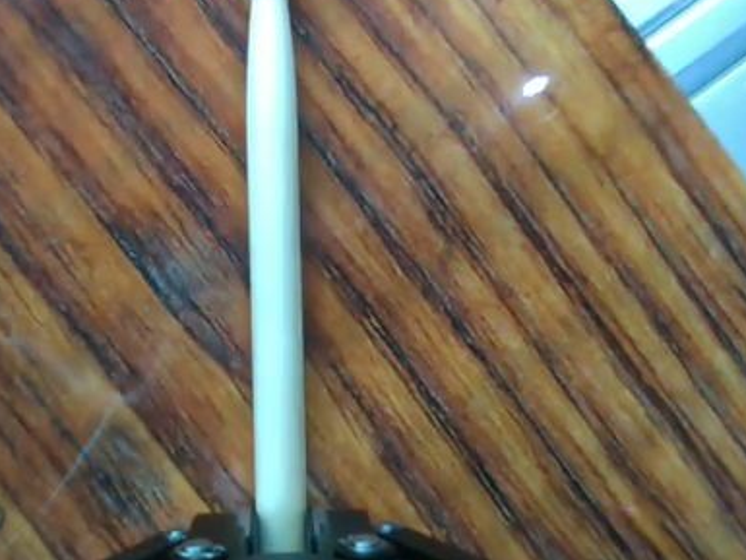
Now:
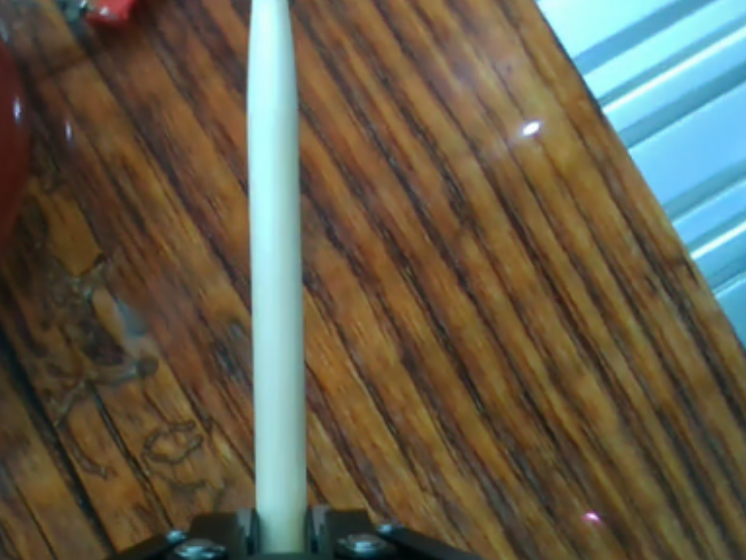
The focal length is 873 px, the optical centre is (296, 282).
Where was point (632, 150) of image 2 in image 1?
[699, 99]
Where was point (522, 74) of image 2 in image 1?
[517, 2]
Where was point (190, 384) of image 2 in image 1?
[60, 538]
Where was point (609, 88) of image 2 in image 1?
[654, 10]
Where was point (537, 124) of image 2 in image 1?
[548, 78]
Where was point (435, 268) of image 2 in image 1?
[414, 313]
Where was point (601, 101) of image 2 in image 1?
[644, 31]
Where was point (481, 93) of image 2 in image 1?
[456, 39]
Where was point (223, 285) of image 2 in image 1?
[93, 379]
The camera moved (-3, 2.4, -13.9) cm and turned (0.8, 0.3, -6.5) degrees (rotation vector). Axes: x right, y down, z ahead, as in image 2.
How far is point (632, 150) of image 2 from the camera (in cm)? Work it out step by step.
Match in image 1: (699, 99)
Lens distortion: small
With the camera's turn undone = (699, 99) rotated by (-0.8, -0.3, 6.5) degrees = (710, 158)
Disparity in x = 710 - 632 = 78 px
Pixels from centre = 710 - 296 = 414 px
Depth = (focal length * move right - pixels from centre * move ahead) / disparity = (873 * (-3) - 414 * (-13.9)) / 78 = (-2619 - (-5754.6)) / 78 = 3135.6 / 78 = 40.2 cm
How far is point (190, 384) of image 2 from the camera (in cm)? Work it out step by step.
Match in image 1: (60, 538)
Lens distortion: small
With the camera's turn undone = (60, 538) rotated by (-0.8, -0.3, 6.5) degrees = (26, 523)
Disparity in x = 26 - 190 = -164 px
Pixels from centre = 26 - 296 = -270 px
Depth = (focal length * move right - pixels from centre * move ahead) / disparity = (873 * (-3) - (-270) * (-13.9)) / (-164) = (-2619 - 3753) / (-164) = -6372 / (-164) = 38.9 cm
